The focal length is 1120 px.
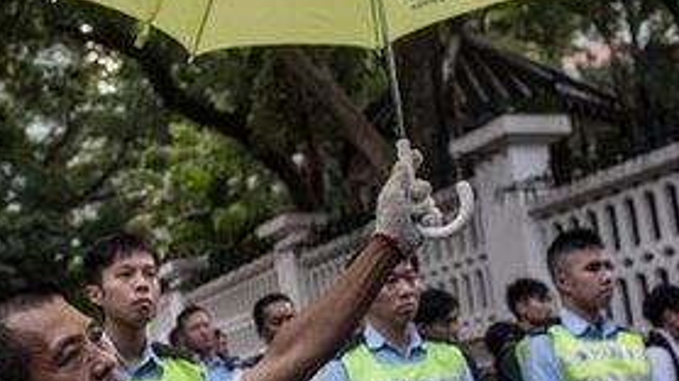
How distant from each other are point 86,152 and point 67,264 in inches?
179

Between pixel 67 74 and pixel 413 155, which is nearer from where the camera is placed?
pixel 413 155

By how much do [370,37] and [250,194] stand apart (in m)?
16.0

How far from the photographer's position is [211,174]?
19.3 metres

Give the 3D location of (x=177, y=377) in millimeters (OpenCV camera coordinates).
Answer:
(-722, 834, 4948)

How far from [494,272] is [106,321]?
5.17m

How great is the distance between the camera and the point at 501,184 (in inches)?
360

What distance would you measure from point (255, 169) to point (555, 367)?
47.2 feet

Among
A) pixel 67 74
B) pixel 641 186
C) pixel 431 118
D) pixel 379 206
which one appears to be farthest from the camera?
pixel 67 74

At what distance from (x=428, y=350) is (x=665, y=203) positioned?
3353 mm

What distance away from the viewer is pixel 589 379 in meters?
4.89

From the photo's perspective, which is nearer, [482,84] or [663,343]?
[663,343]

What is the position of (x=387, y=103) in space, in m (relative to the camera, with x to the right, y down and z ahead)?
(0.63, -1.17, 15.34)

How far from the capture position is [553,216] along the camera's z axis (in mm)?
8826

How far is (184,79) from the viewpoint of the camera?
51.9 ft

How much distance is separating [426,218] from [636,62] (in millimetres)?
13882

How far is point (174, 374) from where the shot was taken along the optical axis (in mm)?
4951

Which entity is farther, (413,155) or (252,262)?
(252,262)

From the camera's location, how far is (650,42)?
53.5 feet

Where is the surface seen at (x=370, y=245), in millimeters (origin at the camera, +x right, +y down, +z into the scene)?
(65, 120, 2484)

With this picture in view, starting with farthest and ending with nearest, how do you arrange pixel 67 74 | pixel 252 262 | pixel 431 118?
pixel 67 74 > pixel 252 262 > pixel 431 118

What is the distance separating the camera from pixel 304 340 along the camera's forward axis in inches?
94.8

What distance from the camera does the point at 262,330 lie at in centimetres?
786
